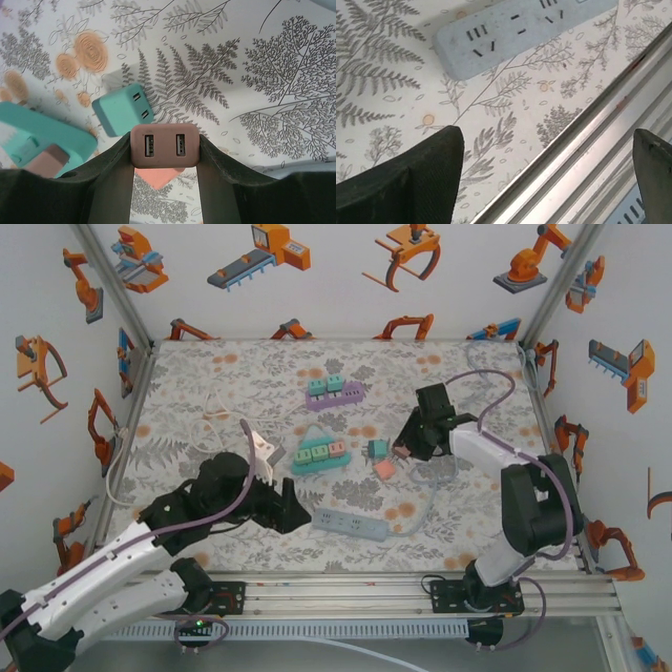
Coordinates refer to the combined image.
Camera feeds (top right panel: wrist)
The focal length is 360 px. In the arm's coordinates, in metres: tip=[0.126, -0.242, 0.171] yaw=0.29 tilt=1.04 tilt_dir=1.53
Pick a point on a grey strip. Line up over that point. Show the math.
Grey strip: at (525, 21)
Where the gripper would land: (451, 125)
Error right in the picture ≈ 0.051 m
Error up in the picture ≈ 0.085 m
Picture right, in the arm's axes = (cos(yaw), sin(yaw)) = (cos(0.29), sin(0.29)) = (0.958, 0.286)
Picture up, in the arm's axes = (-sin(yaw), cos(yaw)) = (-0.286, 0.958)
Move = error right * picture right + error up * picture up = 0.051 * (0.958, 0.286) + 0.085 * (-0.286, 0.958) = (0.025, 0.096) m
New position = tip + move = (0.126, -0.242) + (0.025, 0.096) = (0.151, -0.146) m
Length of the move = sqrt(0.025^2 + 0.096^2) = 0.099 m
Lined up already (within 0.02 m)? 0.099 >= 0.02, so no
